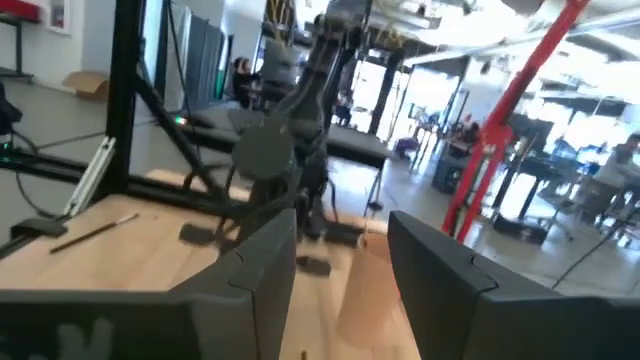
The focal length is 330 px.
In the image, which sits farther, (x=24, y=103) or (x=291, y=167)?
(x=24, y=103)

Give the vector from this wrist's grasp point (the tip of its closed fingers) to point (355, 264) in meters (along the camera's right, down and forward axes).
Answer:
(0.036, 0.084, 0.293)

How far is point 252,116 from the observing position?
4.302 ft

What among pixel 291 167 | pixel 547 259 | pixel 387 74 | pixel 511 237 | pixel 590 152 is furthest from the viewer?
pixel 590 152

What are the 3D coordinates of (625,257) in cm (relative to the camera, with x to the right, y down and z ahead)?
(409.3, 100.4, 425.6)

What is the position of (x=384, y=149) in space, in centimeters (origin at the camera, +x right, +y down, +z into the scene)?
(23.7, -11.5, 114.6)

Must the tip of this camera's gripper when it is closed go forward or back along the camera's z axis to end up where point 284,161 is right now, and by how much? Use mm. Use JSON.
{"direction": "forward", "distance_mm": 228}

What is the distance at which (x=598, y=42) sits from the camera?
14.113 ft

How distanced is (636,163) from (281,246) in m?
5.74

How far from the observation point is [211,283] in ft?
0.20

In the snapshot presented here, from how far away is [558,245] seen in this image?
409.9 cm

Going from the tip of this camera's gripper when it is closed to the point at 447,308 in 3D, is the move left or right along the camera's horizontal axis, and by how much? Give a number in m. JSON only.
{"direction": "right", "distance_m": 0.017}

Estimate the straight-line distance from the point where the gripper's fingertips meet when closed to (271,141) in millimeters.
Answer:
250

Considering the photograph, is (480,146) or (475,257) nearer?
(475,257)

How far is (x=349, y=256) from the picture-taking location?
63.4 cm

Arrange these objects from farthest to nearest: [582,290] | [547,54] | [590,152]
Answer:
[590,152] > [582,290] > [547,54]

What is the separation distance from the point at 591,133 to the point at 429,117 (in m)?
2.16

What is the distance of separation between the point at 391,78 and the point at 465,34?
405.6cm

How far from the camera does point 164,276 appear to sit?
44.0 centimetres

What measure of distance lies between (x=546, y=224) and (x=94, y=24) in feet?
21.90

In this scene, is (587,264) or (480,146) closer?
(480,146)

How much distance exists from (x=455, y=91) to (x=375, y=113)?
153.25 inches

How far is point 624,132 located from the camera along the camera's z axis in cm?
429.3

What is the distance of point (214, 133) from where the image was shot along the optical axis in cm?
103.0

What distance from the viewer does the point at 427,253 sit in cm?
7.7

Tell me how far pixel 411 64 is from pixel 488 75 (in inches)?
43.80

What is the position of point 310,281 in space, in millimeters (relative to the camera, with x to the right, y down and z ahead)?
(-11, 160, 520)
